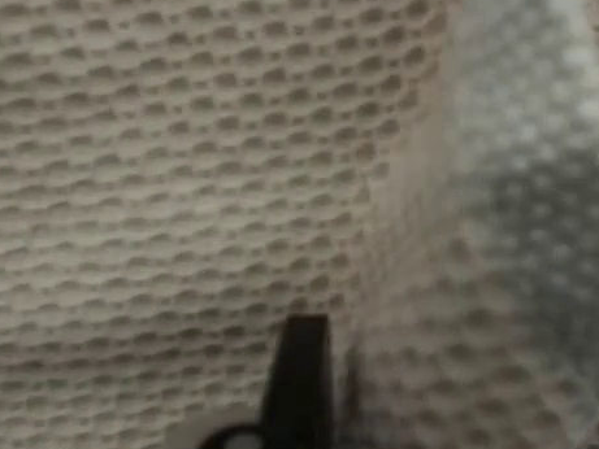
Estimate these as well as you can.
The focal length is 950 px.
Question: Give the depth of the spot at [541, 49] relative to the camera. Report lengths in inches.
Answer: 5.6 in

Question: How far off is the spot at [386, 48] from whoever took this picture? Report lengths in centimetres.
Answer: 16.4 cm

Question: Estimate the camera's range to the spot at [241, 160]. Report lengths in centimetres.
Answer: 16.8 cm

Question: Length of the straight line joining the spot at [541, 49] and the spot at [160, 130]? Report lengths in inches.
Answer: 2.6 in

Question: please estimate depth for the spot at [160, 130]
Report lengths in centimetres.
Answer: 16.6 cm

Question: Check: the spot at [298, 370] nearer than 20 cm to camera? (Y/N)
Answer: Y

